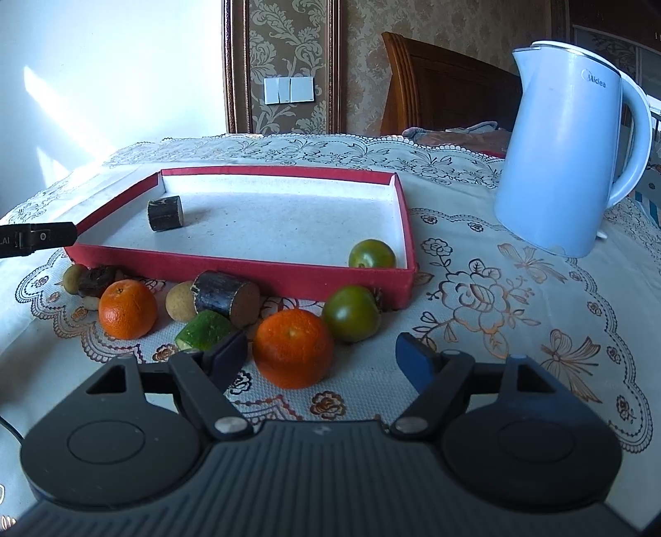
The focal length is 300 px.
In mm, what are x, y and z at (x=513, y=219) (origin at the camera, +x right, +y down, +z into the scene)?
(221, -48, 301)

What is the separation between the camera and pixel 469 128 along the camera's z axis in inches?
48.87

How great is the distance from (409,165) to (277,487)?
515mm

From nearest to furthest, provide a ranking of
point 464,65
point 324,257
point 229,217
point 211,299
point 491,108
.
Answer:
point 211,299 → point 324,257 → point 229,217 → point 464,65 → point 491,108

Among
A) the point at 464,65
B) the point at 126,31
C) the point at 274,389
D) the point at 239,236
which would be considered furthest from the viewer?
the point at 464,65

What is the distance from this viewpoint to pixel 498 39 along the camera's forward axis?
1265mm

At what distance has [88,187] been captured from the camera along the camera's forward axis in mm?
446

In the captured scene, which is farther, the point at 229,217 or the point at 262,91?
the point at 262,91

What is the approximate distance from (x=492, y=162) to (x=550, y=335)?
1.512ft

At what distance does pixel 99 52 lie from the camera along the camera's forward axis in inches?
23.07

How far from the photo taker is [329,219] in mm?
307

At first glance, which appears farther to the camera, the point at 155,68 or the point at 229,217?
the point at 155,68

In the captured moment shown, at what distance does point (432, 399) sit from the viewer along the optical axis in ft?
0.212

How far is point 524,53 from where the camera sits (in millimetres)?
222

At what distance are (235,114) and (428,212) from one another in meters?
0.765

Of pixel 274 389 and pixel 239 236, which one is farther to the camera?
pixel 239 236

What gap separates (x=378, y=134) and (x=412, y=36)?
50.7cm

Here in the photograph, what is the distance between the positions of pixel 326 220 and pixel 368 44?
107.2 centimetres

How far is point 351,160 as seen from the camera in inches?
19.57

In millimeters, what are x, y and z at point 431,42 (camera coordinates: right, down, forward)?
(518, -1018, 1100)

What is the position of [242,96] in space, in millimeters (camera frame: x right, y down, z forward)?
(-242, -513, 837)

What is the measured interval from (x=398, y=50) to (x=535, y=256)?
1.097 m

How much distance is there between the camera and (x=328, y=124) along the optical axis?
104.2 cm
